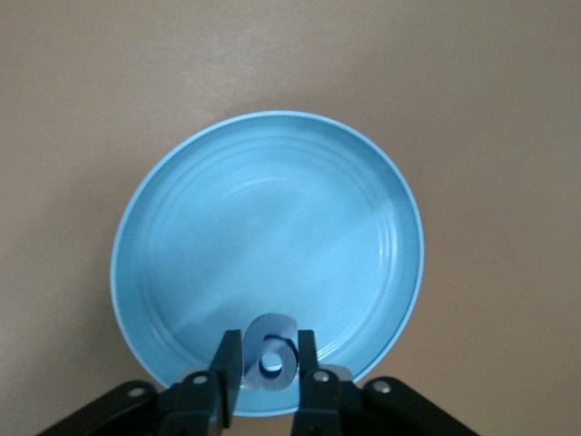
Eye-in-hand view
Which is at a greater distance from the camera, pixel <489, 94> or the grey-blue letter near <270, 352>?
pixel <489, 94>
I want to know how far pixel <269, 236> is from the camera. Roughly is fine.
9 in
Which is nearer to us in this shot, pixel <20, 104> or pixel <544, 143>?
pixel <20, 104>
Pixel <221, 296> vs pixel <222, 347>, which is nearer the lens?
pixel <222, 347>
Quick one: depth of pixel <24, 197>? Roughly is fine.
8 in
